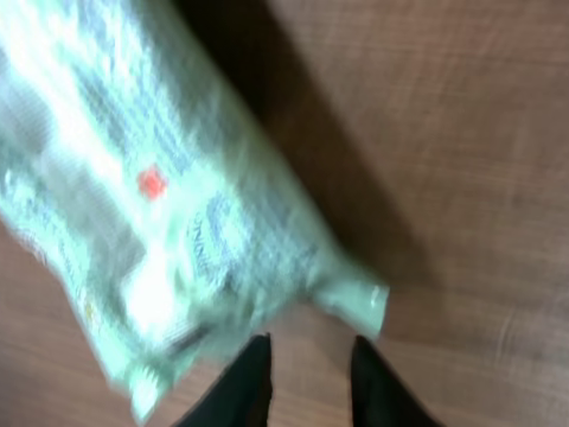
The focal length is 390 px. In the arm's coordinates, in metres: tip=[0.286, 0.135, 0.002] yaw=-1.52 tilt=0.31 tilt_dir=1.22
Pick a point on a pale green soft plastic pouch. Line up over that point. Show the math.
Pale green soft plastic pouch: pixel (144, 189)
Where the gripper would land: (325, 318)
Error right in the image ≈ -0.026 m
Error up in the image ≈ 0.044 m
Image right, in the arm's axes = (cos(yaw), sin(yaw)) = (cos(-1.52), sin(-1.52)) = (0.051, -0.999)
Image up, in the arm's axes = (-sin(yaw), cos(yaw)) = (0.999, 0.051)
Move = error right × image right + error up × image up = -0.026 × (0.051, -0.999) + 0.044 × (0.999, 0.051) = (0.043, 0.028) m
Goal = tip + move = (0.286, 0.135) + (0.043, 0.028) = (0.329, 0.163) m
Length of the move = √(0.043² + 0.028²) = 0.051 m
Already lined up (within 0.02 m)? 0.051 ≥ 0.02, so no
